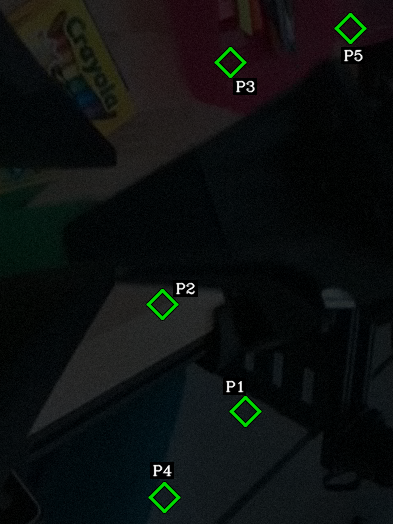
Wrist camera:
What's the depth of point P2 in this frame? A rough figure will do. 38 cm.
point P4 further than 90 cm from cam Yep.
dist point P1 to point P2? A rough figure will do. 199 cm.
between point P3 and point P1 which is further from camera Point P1.
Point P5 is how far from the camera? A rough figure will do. 39 cm.
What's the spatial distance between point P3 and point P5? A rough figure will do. 11 cm.
